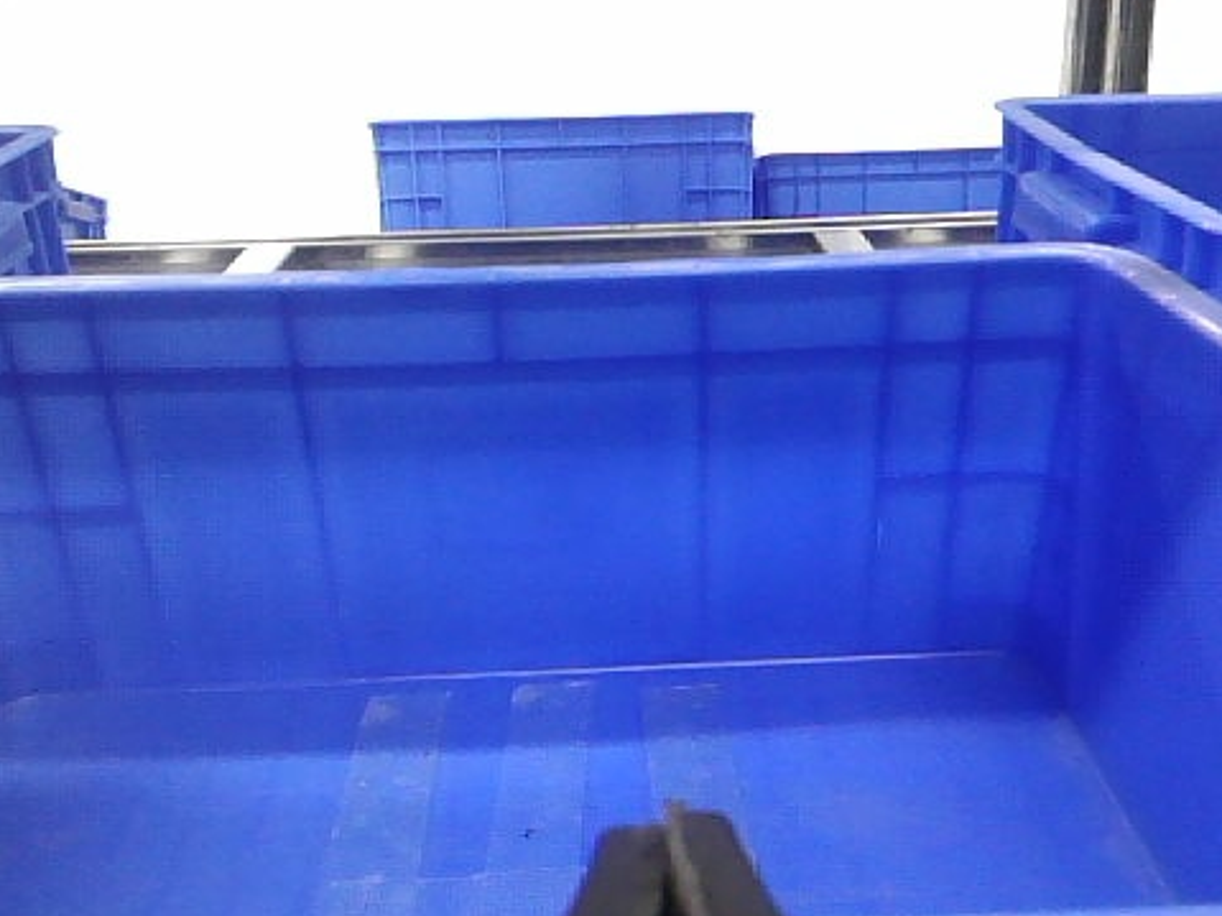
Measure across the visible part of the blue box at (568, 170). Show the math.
Physical span ≈ 34.8 cm
Endpoints: (382, 176), (752, 166)
Span in the image = √((752 - 382)² + (176 - 166)²) = 370 px
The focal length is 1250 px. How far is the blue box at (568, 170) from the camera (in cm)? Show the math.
Distance = focal length × physical span / span in the image = 1250 × 34.8 / 370 = 117.6 cm
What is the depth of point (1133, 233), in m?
0.487
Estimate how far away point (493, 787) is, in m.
0.409
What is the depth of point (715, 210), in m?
1.203
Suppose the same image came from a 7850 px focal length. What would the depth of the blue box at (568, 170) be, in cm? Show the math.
Distance = focal length × physical span / span in the image = 7850 × 34.8 / 370 = 738.3 cm
